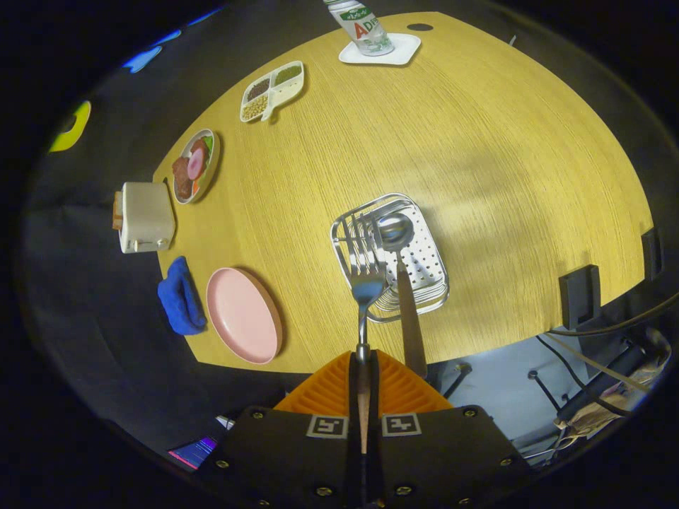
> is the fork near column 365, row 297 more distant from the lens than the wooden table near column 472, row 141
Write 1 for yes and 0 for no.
0
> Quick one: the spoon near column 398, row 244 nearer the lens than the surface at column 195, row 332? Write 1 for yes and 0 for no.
1
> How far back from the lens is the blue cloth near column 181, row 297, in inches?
About 17.3 inches from the camera.
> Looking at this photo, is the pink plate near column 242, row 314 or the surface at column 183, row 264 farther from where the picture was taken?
The surface at column 183, row 264, I'd say.
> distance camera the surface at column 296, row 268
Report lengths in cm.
I'd estimate 34.0 centimetres.
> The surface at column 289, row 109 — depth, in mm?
About 321 millimetres.
